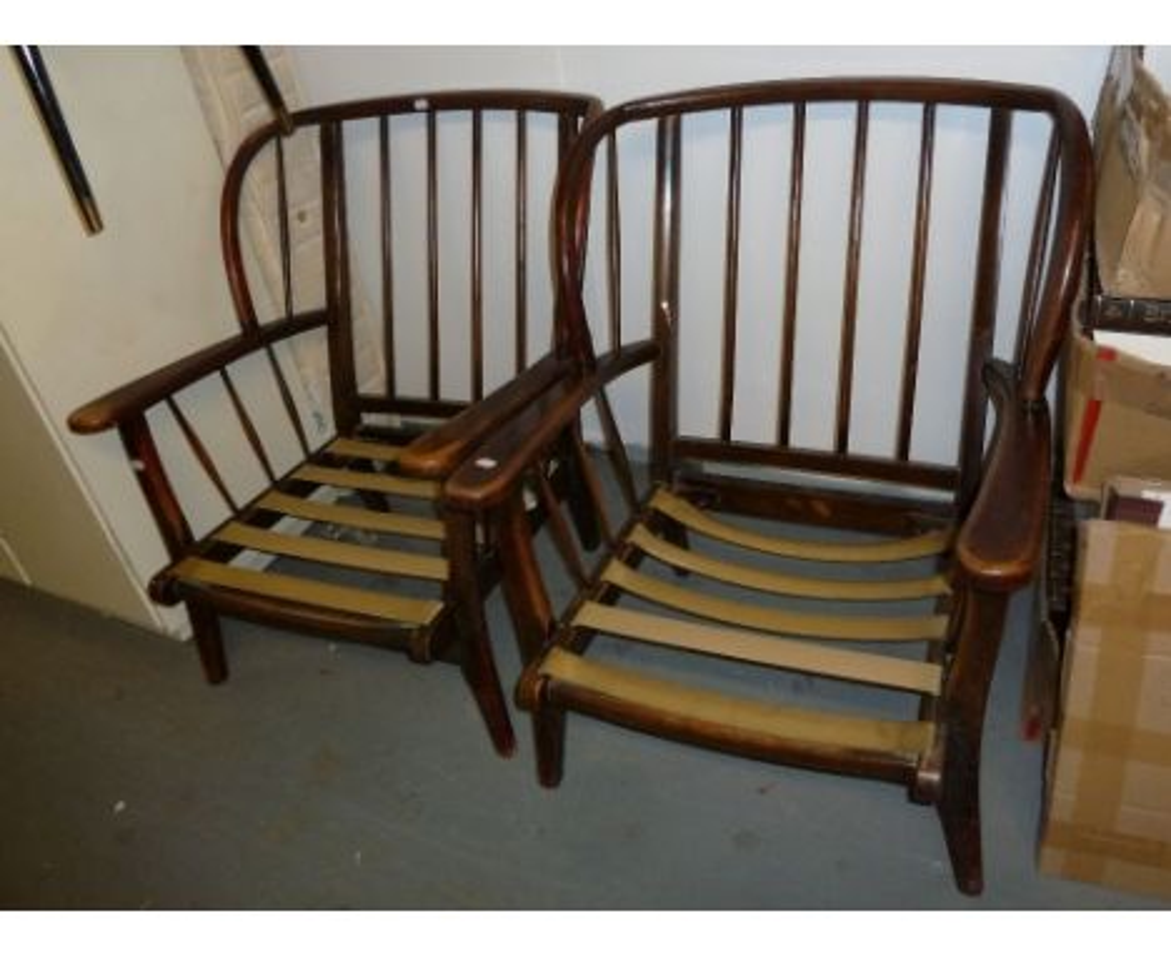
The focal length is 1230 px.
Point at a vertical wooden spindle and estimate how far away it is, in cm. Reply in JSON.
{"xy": [984, 304], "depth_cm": 143.4}
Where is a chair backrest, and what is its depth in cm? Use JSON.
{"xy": [826, 264], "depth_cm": 171.8}
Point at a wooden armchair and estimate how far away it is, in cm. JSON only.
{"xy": [784, 484], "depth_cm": 162.2}
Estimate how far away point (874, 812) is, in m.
1.492
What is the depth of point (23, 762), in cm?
168.8
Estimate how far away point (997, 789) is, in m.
1.495
